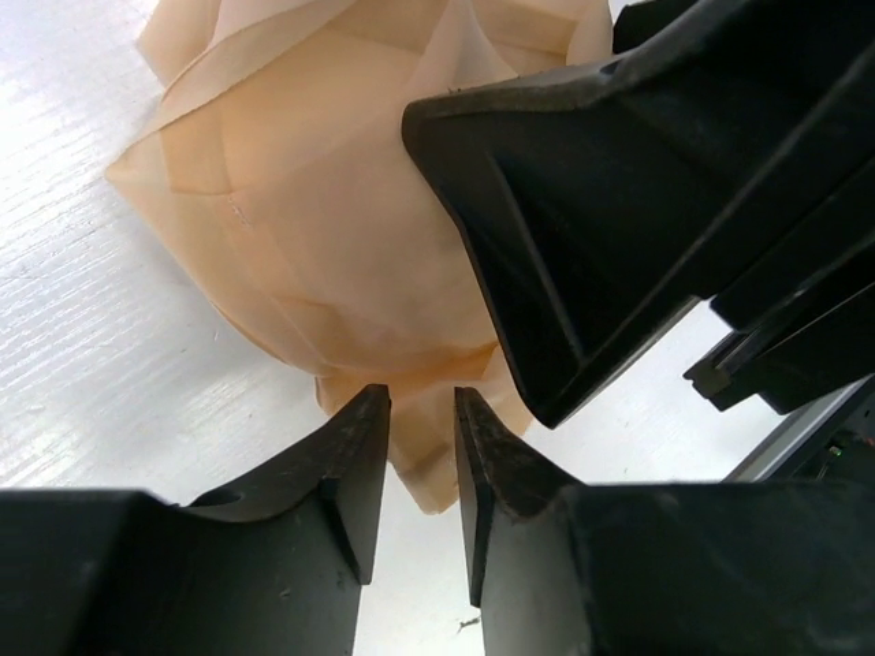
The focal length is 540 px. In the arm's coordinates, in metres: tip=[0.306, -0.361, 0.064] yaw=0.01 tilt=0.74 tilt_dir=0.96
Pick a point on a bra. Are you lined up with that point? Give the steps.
Bra: pixel (313, 220)
Spot straight below the gripper: (406, 382)
Error right in the picture ≈ -0.024 m
Error up in the picture ≈ 0.047 m
Picture right, in the arm's axes = (cos(yaw), sin(yaw)) = (cos(0.01), sin(0.01)) = (1.000, 0.010)
Picture up, in the arm's axes = (-sin(yaw), cos(yaw)) = (-0.010, 1.000)
Move = error right × picture right + error up × picture up = -0.024 × (1.000, 0.010) + 0.047 × (-0.010, 1.000) = (-0.024, 0.047) m
New position = tip + move = (0.306, -0.361) + (-0.024, 0.047) = (0.282, -0.314) m
Distance to move = √((-0.024)² + 0.047²) = 0.053 m
Lined up (within 0.02 m)? 0.053 ≥ 0.02, so no
